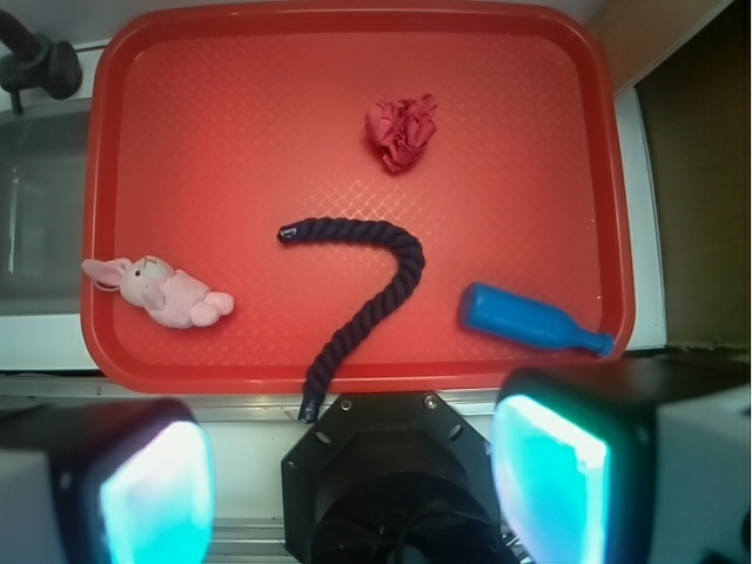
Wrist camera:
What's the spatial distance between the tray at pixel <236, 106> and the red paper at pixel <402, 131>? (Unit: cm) Approximately 13.2 cm
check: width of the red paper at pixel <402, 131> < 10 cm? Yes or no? Yes
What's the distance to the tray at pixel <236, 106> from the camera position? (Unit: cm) Approximately 29.9 cm
